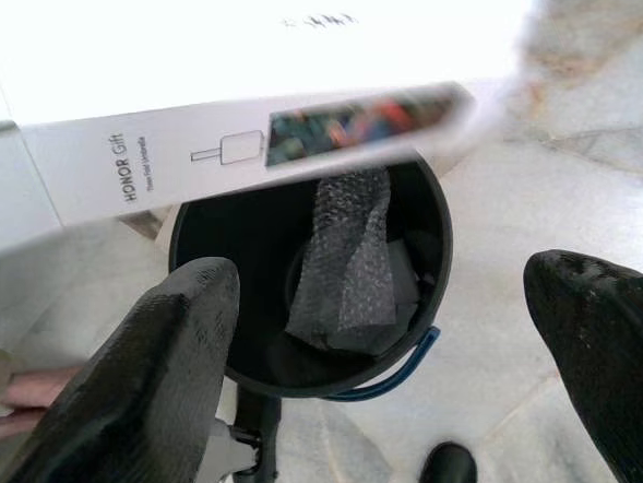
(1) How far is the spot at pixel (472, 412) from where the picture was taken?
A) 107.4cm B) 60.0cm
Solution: B
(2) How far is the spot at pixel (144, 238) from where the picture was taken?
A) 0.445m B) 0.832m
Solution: B
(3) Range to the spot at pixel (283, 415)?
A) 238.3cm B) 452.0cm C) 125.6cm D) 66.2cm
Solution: D
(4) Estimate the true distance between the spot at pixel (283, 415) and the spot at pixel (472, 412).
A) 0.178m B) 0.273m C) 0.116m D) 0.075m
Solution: B
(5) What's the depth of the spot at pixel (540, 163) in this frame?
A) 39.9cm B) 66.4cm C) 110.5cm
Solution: B
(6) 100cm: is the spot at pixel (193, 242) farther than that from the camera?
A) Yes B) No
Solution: B
